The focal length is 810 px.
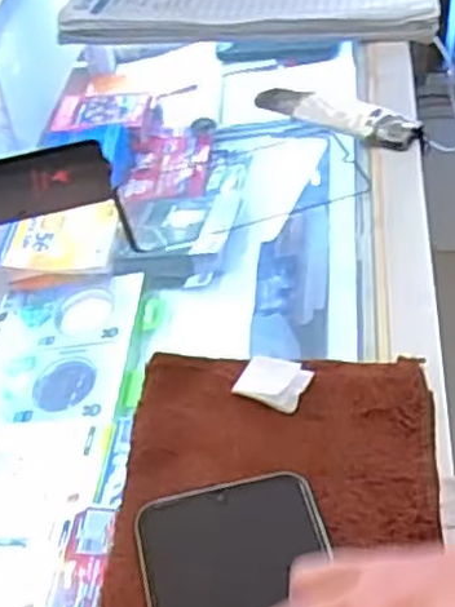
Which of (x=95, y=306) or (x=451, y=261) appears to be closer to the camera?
(x=95, y=306)

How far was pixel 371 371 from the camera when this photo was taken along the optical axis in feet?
1.301

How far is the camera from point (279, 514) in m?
0.350

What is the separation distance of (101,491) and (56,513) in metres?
0.047

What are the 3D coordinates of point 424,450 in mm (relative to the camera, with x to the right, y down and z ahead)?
(88, 66, 364)

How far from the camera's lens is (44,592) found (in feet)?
1.911

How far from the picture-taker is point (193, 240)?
2.780 ft

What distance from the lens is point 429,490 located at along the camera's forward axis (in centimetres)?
34.7

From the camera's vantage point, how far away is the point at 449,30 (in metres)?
2.469

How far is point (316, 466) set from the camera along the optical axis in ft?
1.193

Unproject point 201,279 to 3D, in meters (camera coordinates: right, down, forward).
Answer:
(-0.027, -0.024, 0.819)

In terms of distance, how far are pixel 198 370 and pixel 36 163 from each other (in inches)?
9.16

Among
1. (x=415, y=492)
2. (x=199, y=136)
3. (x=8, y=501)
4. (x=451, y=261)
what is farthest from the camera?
(x=451, y=261)

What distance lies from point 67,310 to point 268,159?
0.288 meters

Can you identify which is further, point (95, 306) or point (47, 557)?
point (95, 306)

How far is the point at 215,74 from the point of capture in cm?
106.7

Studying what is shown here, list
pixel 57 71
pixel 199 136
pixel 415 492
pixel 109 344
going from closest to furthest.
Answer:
pixel 415 492 < pixel 109 344 < pixel 199 136 < pixel 57 71

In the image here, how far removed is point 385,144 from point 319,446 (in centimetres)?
24.5

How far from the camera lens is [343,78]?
105.2 cm

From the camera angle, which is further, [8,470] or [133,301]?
[133,301]

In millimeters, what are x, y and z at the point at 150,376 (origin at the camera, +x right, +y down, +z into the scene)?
(-38, 36, 401)

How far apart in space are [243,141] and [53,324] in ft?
1.097

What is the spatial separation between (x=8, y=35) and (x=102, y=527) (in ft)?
2.318
